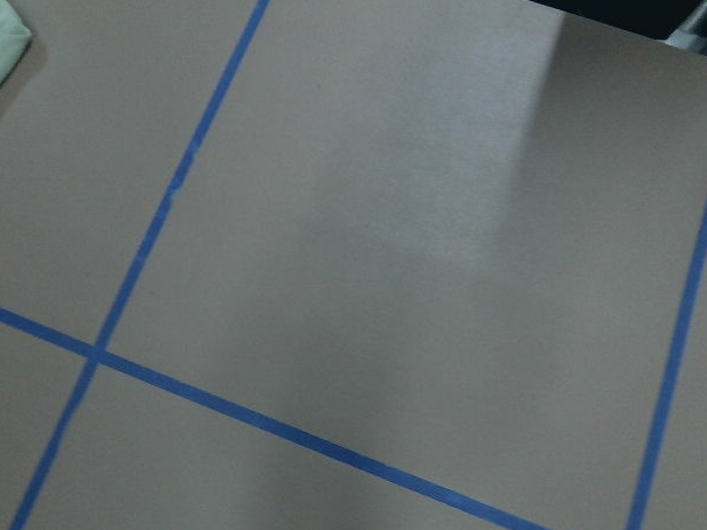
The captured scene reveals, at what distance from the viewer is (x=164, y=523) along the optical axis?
38.1 centimetres

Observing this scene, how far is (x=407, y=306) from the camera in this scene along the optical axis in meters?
0.41

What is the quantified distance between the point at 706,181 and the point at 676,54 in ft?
0.37

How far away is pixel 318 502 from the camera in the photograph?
0.38 metres

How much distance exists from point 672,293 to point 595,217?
79 millimetres

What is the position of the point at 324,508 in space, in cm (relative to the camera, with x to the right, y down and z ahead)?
(-2.1, 17.1, 38.1)

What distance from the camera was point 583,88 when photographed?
44.3 centimetres

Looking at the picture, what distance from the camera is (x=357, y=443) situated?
39.0cm

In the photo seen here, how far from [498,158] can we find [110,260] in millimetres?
317

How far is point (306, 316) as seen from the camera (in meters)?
0.41

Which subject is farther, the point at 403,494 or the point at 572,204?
the point at 572,204

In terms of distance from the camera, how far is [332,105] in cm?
44.4

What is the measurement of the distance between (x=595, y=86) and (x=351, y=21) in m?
0.21

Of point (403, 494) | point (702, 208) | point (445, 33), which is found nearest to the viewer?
point (403, 494)

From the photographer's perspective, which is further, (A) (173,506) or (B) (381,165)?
(B) (381,165)

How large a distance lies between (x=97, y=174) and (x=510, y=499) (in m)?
0.40

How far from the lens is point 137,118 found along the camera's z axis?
1.463 ft

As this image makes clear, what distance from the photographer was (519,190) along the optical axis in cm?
42.6

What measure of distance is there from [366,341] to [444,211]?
4.65 inches

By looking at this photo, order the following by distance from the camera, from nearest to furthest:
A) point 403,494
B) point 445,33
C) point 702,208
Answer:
1. point 403,494
2. point 702,208
3. point 445,33

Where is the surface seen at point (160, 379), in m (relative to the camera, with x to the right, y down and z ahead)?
(-0.143, 0.085, 0.401)

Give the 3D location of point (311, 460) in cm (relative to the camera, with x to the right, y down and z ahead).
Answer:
(-3.0, 14.0, 38.8)

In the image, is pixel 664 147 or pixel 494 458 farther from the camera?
pixel 664 147
